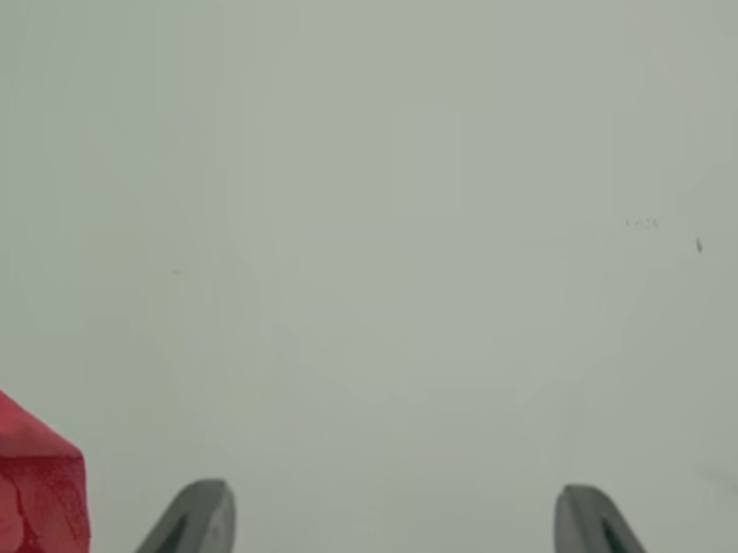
> In this picture, how far from the camera is the spot at pixel (x=398, y=186)?
A: 39.5 in
B: 22.6 in
B
> Tell me if the spot at pixel (x=361, y=406) is nearer to the camera than 52 in.
A: No
B: Yes
B
> The spot at pixel (x=242, y=153) from the spot at pixel (x=636, y=84), distance?
A: 46.2 in
B: 21.9 in
C: 4.9 in
D: 10.4 in
D
> How far is it from the spot at pixel (x=398, y=186) over to the spot at pixel (x=141, y=242)?
A: 35.7 in
B: 77.2 in
C: 7.6 in
D: 16.5 in
C
> Does the spot at pixel (x=54, y=545) appear deeper in the image than the spot at pixel (x=141, y=242)?
A: Yes
B: No
B
> Tell me the distance from the camera to the spot at pixel (x=265, y=347).
A: 23.7 in
B: 12.6 in
A
> In this photo, does the spot at pixel (x=636, y=84) lie less than 17 in from the point the shot was taken from?
A: Yes
B: No
B
> Say the depth of the spot at pixel (x=242, y=153).
A: 23.6 in
B: 5.6 in
C: 48.5 in
D: 11.5 in
A
